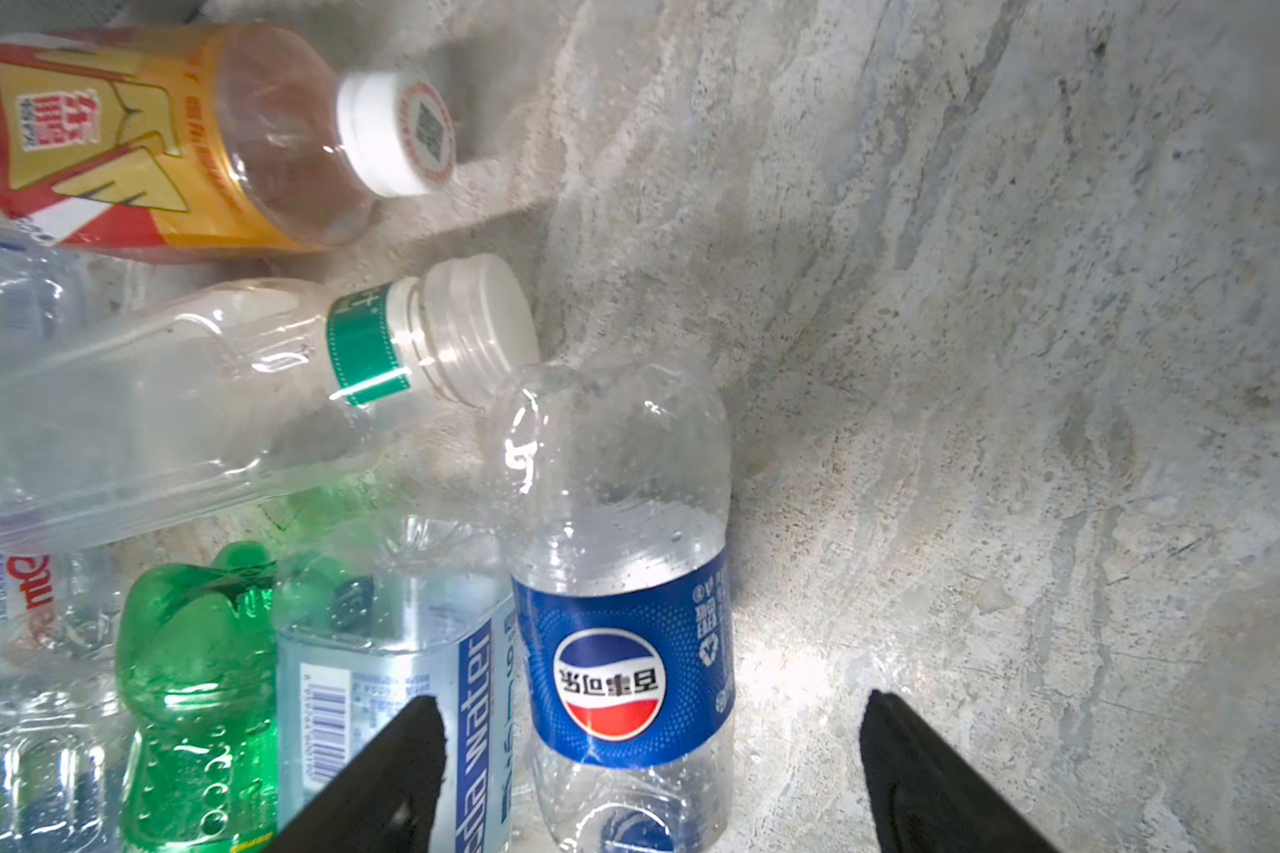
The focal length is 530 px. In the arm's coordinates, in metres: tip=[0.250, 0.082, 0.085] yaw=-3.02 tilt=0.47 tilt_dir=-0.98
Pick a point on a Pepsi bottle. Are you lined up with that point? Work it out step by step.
Pepsi bottle: pixel (613, 529)
Spot straight below the gripper: (668, 654)
Offset right in the picture ≈ -0.013 m
Offset up in the picture ≈ 0.027 m
Picture right, in the arm's axes = (cos(yaw), sin(yaw)) = (cos(-3.02), sin(-3.02)) = (-0.993, -0.121)
Picture up, in the arm's axes = (-sin(yaw), cos(yaw)) = (0.121, -0.993)
Move = offset right * picture right + offset up * picture up = -0.013 * (-0.993, -0.121) + 0.027 * (0.121, -0.993) = (0.016, -0.025) m
Goal = tip + move = (0.250, 0.082) + (0.016, -0.025) = (0.266, 0.057) m
Distance to move = sqrt(0.016^2 + (-0.025)^2) = 0.030 m
Lined up (within 0.02 m)? 0.030 >= 0.02, so no
